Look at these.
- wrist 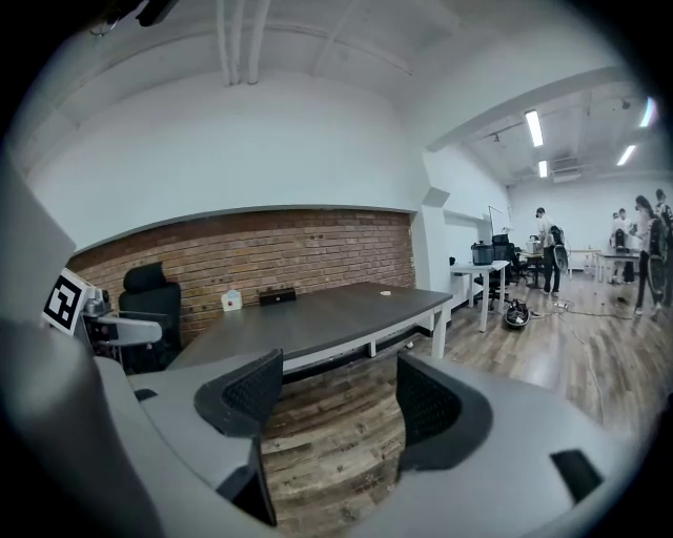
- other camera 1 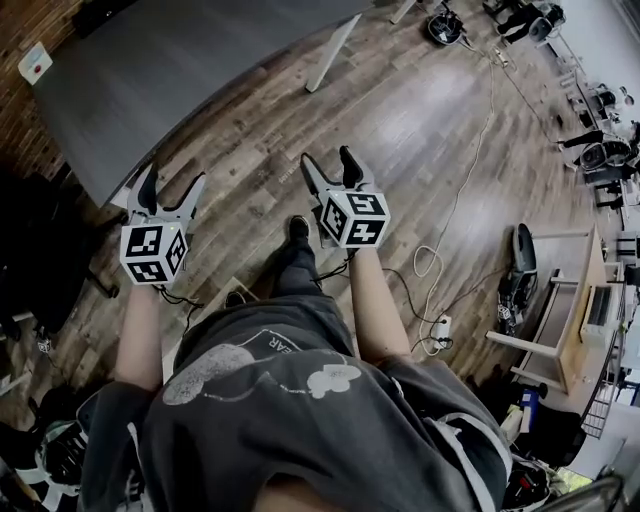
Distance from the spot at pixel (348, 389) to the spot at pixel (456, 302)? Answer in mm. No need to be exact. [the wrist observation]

Somewhere around 2020mm.

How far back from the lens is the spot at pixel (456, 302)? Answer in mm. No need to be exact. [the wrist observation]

Maybe 2029mm.

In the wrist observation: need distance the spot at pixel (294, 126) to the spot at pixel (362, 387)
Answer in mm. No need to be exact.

2213mm

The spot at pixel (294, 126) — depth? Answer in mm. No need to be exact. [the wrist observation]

Its depth is about 1048mm.

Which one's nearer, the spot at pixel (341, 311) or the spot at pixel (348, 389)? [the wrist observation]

The spot at pixel (341, 311) is closer to the camera.

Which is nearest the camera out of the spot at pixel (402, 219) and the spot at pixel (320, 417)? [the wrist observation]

It's the spot at pixel (320, 417).

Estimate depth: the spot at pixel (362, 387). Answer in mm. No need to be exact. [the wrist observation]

Around 1072mm.

